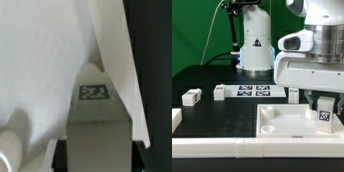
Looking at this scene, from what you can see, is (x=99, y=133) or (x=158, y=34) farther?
(x=158, y=34)

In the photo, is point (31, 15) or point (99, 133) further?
point (31, 15)

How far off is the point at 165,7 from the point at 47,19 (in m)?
0.127

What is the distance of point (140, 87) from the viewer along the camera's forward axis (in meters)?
0.145

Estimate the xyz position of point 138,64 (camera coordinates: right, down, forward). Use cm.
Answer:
(5.9, -1.3, 14.0)

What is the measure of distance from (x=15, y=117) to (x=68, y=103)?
65 millimetres

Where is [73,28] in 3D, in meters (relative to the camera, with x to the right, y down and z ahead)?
(-0.015, -0.034, 0.132)

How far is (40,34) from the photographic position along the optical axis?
0.133m

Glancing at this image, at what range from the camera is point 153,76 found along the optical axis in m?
0.143

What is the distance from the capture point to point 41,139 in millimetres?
153

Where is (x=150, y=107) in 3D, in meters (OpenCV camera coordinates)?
(0.077, 0.016, 0.149)

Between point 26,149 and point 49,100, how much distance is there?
0.049m

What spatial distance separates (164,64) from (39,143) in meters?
0.160

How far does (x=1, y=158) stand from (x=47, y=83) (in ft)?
0.254

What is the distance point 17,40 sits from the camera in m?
0.133

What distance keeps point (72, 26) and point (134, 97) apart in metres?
0.077

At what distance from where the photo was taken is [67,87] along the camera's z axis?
0.142 meters

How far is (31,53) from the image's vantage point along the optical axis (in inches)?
5.34

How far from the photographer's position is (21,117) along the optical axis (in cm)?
14.8

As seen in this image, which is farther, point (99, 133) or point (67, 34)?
point (67, 34)

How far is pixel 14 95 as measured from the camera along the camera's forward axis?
143 mm
